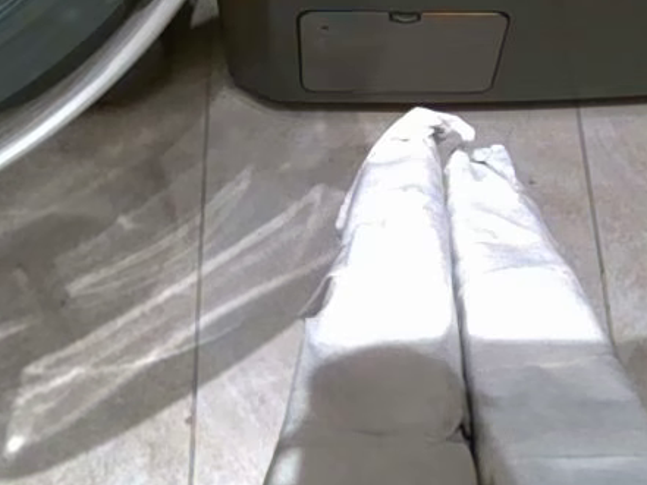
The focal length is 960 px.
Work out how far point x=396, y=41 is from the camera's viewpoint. Approx. 75 centimetres.
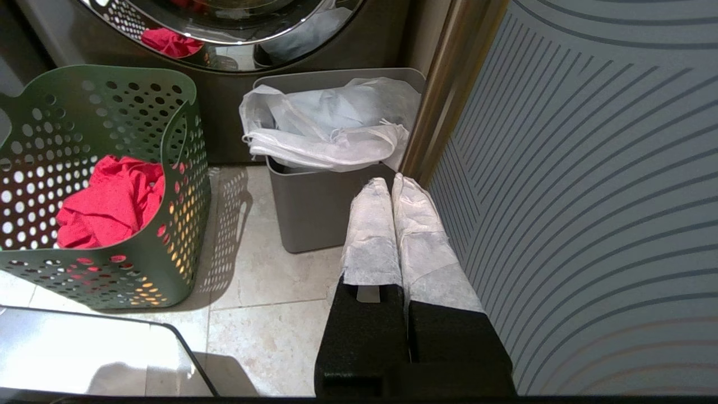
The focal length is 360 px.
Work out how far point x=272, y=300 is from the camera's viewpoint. Approx. 75 centimetres.
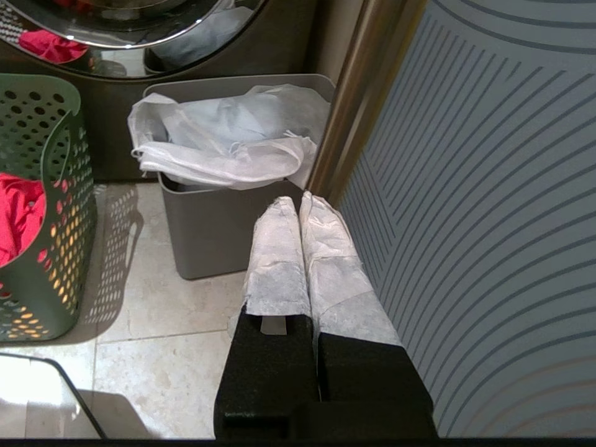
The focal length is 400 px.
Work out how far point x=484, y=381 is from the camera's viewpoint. Approx. 30 centimetres.
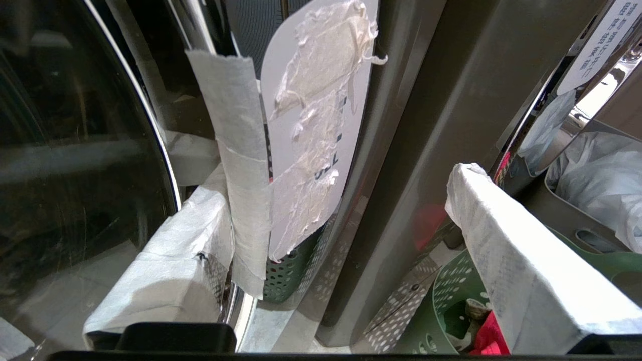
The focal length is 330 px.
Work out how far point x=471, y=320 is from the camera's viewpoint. Approx. 53 centimetres.
